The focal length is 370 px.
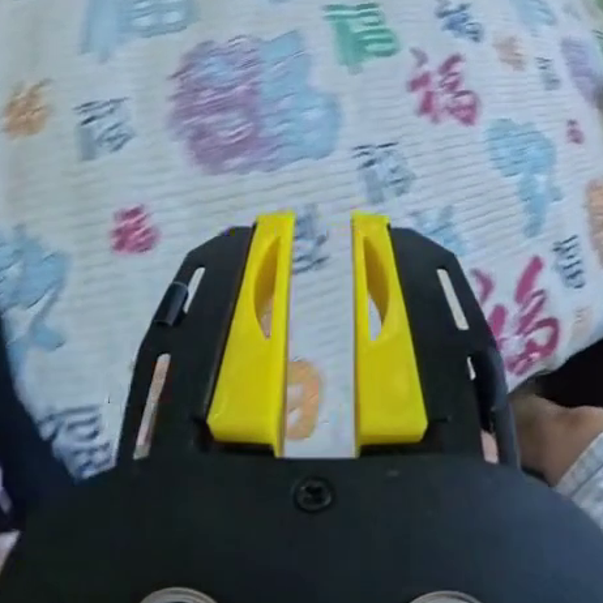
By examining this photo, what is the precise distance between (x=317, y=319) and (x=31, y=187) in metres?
0.318

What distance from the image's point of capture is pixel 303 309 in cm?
36.8

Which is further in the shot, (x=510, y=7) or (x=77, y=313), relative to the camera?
(x=510, y=7)

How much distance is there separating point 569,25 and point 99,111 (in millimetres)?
824

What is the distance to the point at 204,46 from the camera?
1.046 feet

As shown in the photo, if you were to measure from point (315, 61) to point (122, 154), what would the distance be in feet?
0.763

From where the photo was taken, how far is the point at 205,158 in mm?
333

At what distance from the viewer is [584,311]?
0.472 meters

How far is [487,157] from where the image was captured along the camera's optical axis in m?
0.404

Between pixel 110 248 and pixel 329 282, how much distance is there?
217 millimetres

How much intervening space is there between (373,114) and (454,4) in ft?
0.829

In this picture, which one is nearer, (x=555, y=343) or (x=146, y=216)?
(x=146, y=216)

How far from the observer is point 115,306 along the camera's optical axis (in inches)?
12.89

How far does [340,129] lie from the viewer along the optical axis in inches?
14.16

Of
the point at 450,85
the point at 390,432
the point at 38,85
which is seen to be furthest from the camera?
the point at 450,85

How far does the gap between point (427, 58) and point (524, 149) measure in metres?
0.189

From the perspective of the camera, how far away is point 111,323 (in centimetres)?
32.8

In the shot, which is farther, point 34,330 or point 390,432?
point 34,330

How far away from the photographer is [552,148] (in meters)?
0.437

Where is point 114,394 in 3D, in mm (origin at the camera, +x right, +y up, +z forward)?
(-179, -97, 332)

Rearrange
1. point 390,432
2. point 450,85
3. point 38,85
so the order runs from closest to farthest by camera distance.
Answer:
point 390,432 < point 38,85 < point 450,85

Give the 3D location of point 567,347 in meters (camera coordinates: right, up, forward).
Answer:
(0.391, -0.091, 0.469)

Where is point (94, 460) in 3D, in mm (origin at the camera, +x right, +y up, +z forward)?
(-203, -168, 326)
